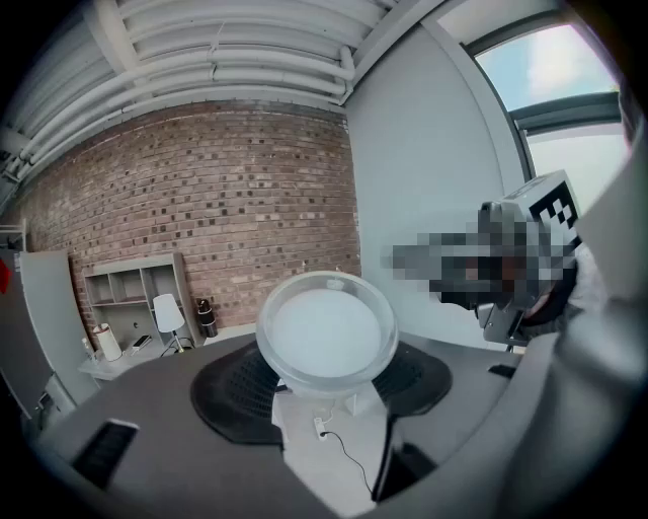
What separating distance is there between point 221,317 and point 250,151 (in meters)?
1.206

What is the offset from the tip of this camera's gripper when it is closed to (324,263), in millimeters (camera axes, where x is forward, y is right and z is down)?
(1109, -3, -9)

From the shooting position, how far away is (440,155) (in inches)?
24.42

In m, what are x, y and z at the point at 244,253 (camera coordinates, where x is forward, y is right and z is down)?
(0.969, -0.537, -0.024)

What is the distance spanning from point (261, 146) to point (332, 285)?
1.280 meters

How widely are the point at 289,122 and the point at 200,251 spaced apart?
3.914 ft

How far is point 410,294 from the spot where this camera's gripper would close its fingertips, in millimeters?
1006

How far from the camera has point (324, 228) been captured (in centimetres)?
119.4

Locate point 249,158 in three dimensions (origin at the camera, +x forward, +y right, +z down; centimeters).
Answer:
(91.2, -52.6, -70.2)

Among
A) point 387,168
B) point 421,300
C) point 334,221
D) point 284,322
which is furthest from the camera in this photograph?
point 334,221

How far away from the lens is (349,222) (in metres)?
1.283

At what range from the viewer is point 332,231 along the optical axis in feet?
4.015

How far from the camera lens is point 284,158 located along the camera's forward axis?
1010mm

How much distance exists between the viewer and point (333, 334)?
0.203 ft

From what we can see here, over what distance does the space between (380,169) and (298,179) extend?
0.621 m

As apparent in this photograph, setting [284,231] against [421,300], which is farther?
[284,231]

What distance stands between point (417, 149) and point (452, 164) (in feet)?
0.812

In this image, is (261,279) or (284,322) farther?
(261,279)

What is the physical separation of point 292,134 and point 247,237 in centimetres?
88.7

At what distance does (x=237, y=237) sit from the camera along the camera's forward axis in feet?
3.086

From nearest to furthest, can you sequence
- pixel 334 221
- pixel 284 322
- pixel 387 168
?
pixel 284 322
pixel 387 168
pixel 334 221

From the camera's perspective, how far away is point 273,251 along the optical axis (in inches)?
41.37

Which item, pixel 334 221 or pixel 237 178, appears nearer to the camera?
pixel 237 178

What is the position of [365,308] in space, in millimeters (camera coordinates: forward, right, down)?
(69, 20, 24)

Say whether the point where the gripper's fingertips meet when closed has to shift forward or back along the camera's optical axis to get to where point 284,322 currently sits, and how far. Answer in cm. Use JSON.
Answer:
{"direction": "back", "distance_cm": 4.7}

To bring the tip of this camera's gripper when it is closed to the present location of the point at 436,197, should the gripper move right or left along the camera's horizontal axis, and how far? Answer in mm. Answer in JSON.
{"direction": "right", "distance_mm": 616}

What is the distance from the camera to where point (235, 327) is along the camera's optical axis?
3.115ft
